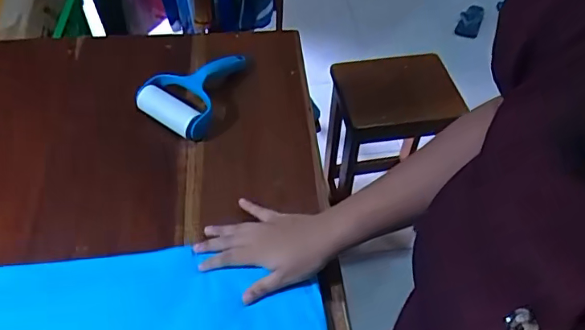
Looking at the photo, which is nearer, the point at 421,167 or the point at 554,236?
the point at 554,236

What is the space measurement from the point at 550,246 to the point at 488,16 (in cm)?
238.7

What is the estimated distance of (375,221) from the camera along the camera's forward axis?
54.1cm

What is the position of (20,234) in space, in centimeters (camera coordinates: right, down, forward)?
(-46.9, 12.0, 84.9)

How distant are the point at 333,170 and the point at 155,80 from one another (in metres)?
0.89

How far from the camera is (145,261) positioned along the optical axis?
598 millimetres

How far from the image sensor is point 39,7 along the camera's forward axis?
1093mm

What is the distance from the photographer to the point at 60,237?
2.852 feet

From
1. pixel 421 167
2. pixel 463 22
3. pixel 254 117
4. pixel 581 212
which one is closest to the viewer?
pixel 581 212

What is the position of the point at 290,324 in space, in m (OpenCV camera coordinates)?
(-0.002, 0.179, 0.553)

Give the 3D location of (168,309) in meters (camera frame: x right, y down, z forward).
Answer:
(-0.142, 0.165, 0.564)

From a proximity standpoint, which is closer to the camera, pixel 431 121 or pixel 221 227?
pixel 221 227

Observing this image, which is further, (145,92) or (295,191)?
(295,191)

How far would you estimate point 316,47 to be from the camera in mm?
2112

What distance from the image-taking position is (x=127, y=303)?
56.6 cm

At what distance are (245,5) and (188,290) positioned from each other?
3.325ft

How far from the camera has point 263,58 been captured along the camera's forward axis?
0.83 metres

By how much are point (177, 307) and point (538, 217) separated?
441 mm

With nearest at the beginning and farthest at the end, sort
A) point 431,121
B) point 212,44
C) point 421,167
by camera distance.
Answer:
1. point 421,167
2. point 212,44
3. point 431,121

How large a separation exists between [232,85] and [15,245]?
0.47 meters

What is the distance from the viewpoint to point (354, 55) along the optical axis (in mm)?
2260

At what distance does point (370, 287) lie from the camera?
123.7cm

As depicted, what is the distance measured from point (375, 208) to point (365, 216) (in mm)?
15
